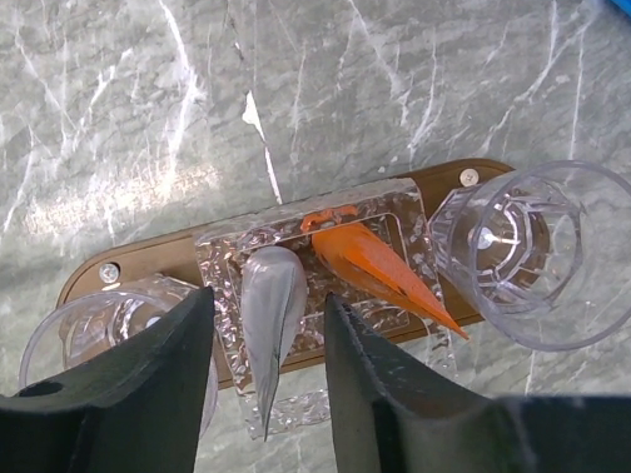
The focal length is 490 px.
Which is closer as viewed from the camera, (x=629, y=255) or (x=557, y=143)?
(x=629, y=255)

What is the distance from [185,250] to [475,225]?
16.1cm

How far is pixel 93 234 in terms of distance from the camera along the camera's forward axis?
0.307 meters

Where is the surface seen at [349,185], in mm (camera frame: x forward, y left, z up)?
(320, -22, 33)

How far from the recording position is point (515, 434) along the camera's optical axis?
0.109ft

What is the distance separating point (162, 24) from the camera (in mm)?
299

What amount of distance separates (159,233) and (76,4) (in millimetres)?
149

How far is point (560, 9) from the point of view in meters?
0.323

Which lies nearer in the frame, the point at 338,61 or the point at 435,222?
the point at 435,222

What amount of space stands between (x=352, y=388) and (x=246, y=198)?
242 millimetres

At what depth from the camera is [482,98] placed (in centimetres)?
32.3

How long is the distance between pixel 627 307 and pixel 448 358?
126 mm

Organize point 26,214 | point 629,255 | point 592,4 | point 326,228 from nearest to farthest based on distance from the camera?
point 326,228 < point 629,255 < point 26,214 < point 592,4

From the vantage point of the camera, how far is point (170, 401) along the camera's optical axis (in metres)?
0.094

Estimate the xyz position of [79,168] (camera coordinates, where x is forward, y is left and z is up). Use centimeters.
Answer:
(30.2, 14.9, 4.3)

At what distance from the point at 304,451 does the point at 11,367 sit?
8.06 inches

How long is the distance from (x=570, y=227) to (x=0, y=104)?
0.365 meters

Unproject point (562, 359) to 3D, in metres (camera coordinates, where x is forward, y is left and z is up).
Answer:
(0.347, -0.172, -0.086)

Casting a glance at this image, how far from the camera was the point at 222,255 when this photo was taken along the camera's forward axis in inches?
8.23

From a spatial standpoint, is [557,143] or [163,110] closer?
[163,110]

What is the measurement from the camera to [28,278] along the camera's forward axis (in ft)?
1.002

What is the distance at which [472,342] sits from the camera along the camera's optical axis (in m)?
0.339

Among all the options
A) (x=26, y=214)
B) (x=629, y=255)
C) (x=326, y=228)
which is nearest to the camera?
(x=326, y=228)
